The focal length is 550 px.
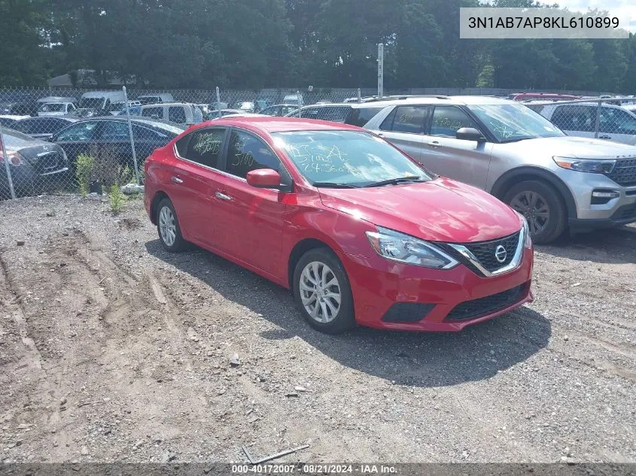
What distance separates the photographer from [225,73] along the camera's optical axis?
42031mm

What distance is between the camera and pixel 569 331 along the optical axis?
178 inches

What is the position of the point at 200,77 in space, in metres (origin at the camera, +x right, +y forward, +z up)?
(-8.46, 39.62, 11.54)

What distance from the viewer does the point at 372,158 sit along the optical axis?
533 centimetres

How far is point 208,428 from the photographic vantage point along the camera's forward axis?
3264mm

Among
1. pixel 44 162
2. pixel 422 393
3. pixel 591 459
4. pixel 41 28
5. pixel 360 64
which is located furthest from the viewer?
pixel 360 64

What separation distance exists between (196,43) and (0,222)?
32244 millimetres

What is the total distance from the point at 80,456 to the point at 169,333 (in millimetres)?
1570

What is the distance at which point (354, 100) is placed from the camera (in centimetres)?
1341

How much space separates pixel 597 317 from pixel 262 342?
2.92 metres

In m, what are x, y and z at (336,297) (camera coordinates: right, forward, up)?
(0.14, 4.29, -0.46)

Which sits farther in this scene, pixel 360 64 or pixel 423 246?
pixel 360 64

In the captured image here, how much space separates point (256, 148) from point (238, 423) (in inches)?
111

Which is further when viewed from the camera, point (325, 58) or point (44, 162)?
point (325, 58)

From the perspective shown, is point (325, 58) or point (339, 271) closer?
point (339, 271)

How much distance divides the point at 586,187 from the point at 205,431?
5.43 metres

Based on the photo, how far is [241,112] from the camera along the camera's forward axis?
19000mm

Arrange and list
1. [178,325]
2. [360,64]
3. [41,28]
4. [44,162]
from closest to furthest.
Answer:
[178,325]
[44,162]
[41,28]
[360,64]

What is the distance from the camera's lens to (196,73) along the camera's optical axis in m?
38.5

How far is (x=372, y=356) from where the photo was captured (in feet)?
13.4

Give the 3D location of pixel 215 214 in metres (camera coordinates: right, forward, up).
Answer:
(-1.04, 5.60, 0.24)

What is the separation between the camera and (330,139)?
212 inches

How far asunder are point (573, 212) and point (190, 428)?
5387 mm
